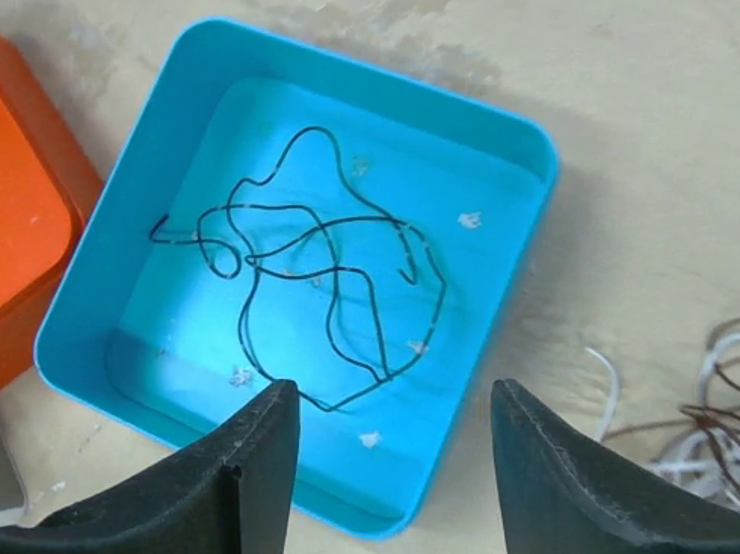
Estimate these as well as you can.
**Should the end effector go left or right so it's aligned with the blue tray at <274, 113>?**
Left.

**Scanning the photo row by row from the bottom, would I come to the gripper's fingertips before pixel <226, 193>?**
Yes.

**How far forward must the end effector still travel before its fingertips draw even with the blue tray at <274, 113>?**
About 22.0 centimetres.

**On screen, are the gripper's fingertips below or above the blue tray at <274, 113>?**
Below.

